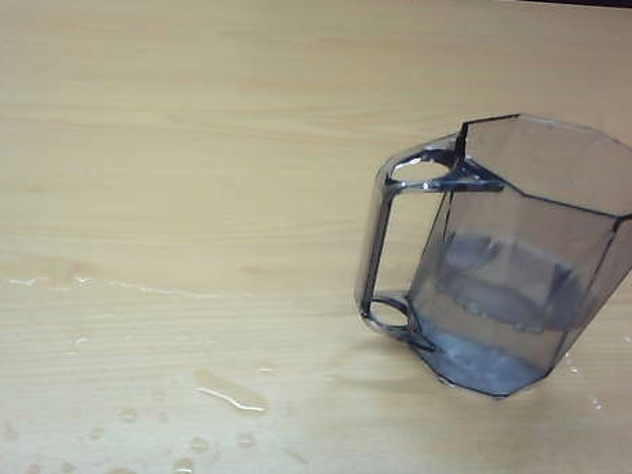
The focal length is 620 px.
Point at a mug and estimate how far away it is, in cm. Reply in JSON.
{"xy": [523, 263], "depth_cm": 24.0}
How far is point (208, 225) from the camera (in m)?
0.380
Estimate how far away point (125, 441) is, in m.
0.251
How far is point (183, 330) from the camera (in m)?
0.305
